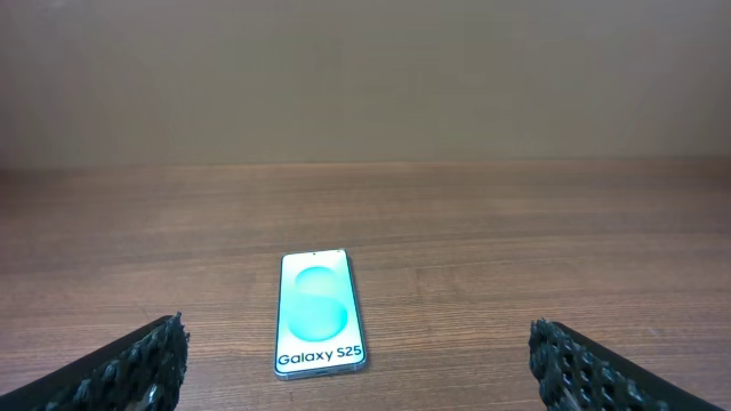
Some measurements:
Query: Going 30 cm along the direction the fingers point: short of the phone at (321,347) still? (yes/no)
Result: No
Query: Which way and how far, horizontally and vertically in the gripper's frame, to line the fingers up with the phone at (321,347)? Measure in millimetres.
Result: Left by 34 mm, down by 153 mm
